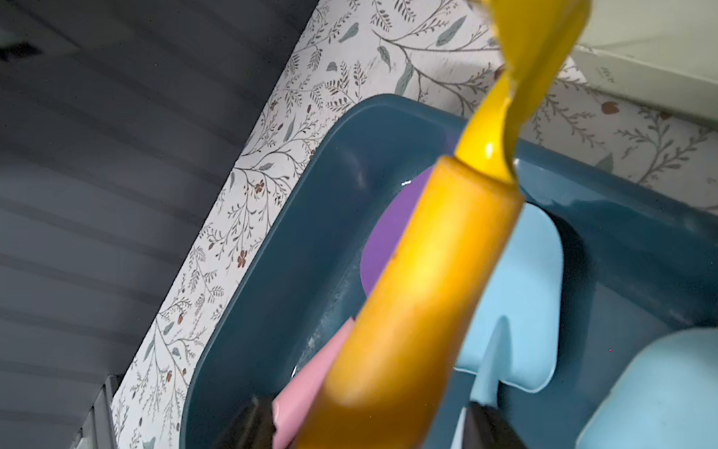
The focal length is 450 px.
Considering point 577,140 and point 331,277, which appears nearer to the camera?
point 577,140

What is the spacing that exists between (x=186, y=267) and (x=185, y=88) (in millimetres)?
197

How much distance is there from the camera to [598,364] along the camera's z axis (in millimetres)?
204

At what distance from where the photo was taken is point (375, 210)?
0.33 m

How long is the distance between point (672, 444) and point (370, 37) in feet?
1.25

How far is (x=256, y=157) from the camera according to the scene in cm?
52.4

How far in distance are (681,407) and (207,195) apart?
0.52 meters

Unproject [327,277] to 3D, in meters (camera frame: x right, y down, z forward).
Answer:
(-0.022, 0.034, 0.335)

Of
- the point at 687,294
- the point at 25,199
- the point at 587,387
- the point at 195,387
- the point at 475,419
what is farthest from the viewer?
the point at 25,199

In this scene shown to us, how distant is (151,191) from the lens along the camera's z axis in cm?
53.4

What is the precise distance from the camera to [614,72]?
0.21 meters

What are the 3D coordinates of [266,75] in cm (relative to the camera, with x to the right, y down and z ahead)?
(-11.8, -17.9, 56.4)

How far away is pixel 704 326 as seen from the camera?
0.18 meters

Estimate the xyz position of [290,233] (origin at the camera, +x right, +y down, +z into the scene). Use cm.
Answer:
(-4.6, 0.4, 30.8)

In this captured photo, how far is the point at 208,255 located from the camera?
0.52 metres

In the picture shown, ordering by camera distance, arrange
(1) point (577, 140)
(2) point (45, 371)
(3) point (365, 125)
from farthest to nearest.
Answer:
1. (2) point (45, 371)
2. (3) point (365, 125)
3. (1) point (577, 140)

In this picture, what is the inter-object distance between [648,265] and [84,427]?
0.64 metres

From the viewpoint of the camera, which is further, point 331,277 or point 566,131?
point 331,277

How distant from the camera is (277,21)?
1.815 feet

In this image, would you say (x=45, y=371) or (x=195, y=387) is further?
(x=45, y=371)

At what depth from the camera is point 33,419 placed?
1.853 feet

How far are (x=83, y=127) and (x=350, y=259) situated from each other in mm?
337

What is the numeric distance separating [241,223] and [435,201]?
0.44 meters
